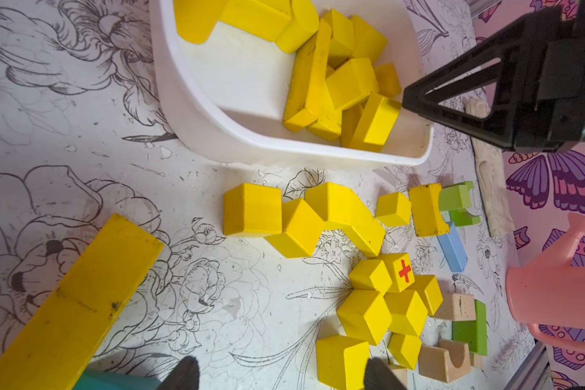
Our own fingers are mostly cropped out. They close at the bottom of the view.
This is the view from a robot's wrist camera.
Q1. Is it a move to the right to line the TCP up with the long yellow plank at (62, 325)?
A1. no

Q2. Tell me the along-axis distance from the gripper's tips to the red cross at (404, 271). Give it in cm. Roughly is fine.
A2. Approx. 15 cm.

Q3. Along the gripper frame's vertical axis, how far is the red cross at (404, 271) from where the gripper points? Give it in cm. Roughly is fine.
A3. Down: 7 cm.

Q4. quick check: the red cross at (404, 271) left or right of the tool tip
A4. Right!

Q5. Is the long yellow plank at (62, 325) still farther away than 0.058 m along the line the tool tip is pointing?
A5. no

